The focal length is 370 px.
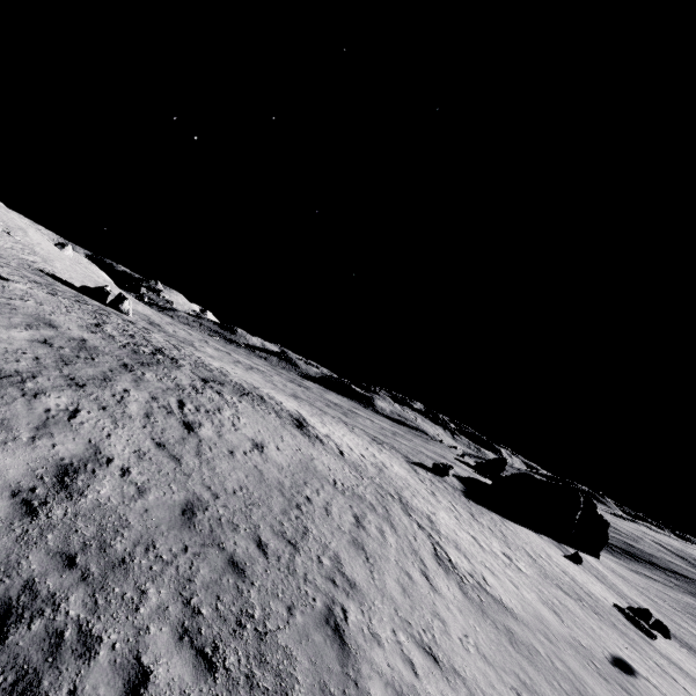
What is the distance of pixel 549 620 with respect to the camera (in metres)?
17.0

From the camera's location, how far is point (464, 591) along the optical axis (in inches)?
553

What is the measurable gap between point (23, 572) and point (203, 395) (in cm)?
1252

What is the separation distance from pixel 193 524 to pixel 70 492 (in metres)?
2.57

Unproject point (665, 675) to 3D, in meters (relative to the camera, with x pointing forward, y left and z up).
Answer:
(20.30, -17.39, -18.00)

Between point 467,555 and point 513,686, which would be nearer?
point 513,686

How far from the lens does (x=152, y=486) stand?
8.94 meters

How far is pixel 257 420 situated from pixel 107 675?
13838mm

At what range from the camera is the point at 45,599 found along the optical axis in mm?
5417

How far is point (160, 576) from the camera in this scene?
675 centimetres

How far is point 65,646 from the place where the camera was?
4.99 meters

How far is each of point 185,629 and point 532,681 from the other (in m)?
10.9

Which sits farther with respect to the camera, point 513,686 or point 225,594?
point 513,686

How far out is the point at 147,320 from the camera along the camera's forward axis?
185 ft

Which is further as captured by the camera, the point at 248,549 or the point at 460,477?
the point at 460,477

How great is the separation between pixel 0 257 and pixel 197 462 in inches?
1421

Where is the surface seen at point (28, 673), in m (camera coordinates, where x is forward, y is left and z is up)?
(4.54, 3.92, -4.00)

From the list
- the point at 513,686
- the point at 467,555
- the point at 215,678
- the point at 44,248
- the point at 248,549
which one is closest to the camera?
the point at 215,678

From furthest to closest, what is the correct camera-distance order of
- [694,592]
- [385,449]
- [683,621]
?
[694,592]
[683,621]
[385,449]

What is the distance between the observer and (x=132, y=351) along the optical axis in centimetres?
1931

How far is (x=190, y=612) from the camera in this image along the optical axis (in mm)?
6411

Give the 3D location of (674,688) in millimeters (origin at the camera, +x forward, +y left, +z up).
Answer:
(19146, -16875, -17631)

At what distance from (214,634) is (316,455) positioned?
12397 millimetres
